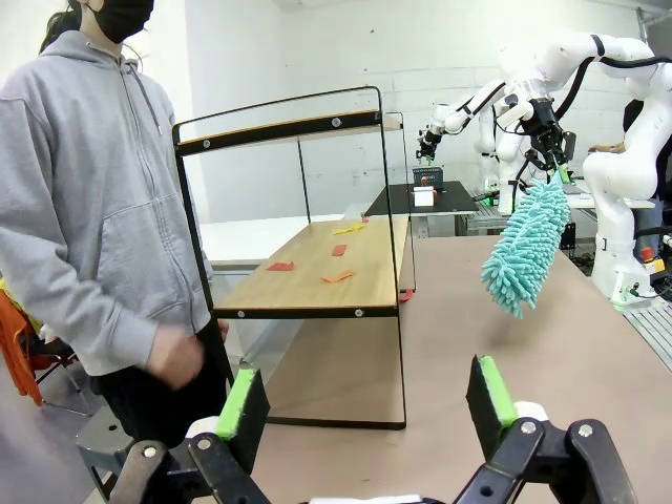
Depth reading at the spot at pixel (x=377, y=74), in inches? -> approx. 119.5 in
Please tell me the depth of the spot at pixel (x=371, y=187) as seen from the camera. Use inches. -> approx. 135.2 in
checking depth order, the spot at pixel (x=621, y=243) or the spot at pixel (x=54, y=236) nearer the camera? -> the spot at pixel (x=54, y=236)
The spot at pixel (x=319, y=437) to the spot at pixel (x=371, y=187), how far, in inches? -> approx. 124.4 in
How far back from the lens is the spot at pixel (x=458, y=279), in inches? -> approx. 31.7 in
